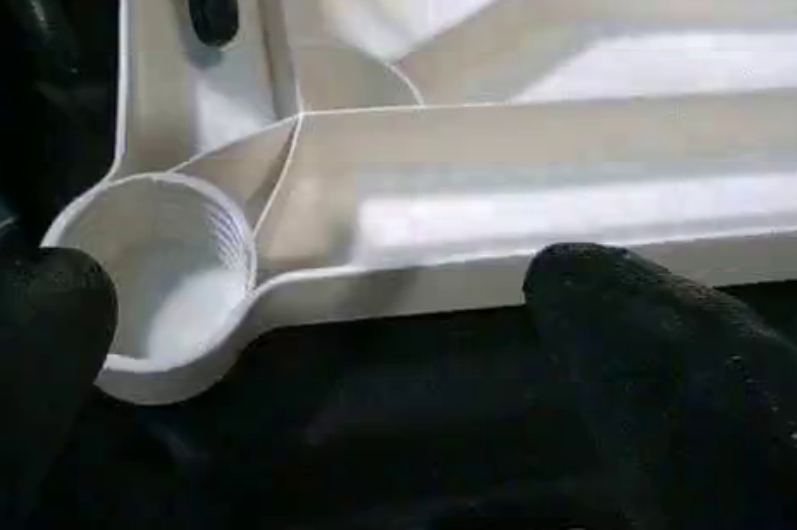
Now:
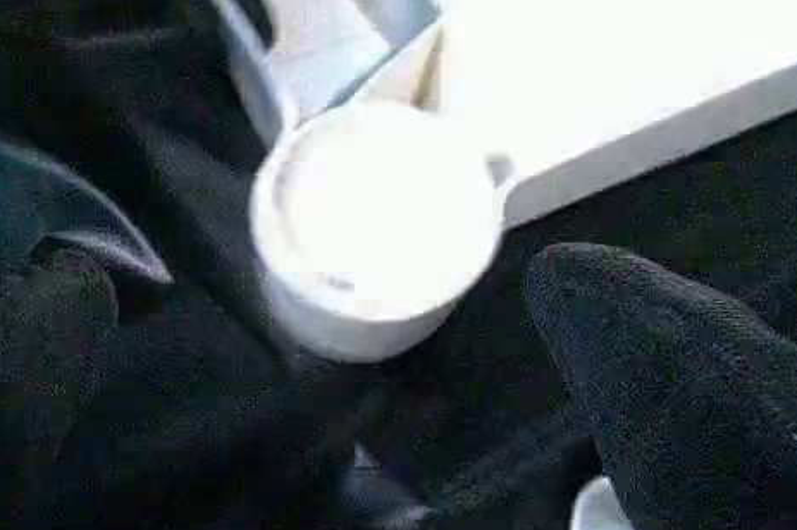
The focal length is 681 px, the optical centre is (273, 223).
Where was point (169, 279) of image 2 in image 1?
hidden
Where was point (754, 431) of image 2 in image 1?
on the gripper
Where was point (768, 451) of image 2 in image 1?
on the gripper
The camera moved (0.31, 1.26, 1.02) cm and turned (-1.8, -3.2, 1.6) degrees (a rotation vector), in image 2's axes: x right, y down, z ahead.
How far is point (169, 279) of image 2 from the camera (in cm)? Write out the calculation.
In image 1: hidden, so can't triangulate
Depth by eye: about 19.1 cm
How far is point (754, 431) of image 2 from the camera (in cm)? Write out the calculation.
In image 1: it moves with the camera, so can't triangulate
Depth by eye: about 6.3 cm
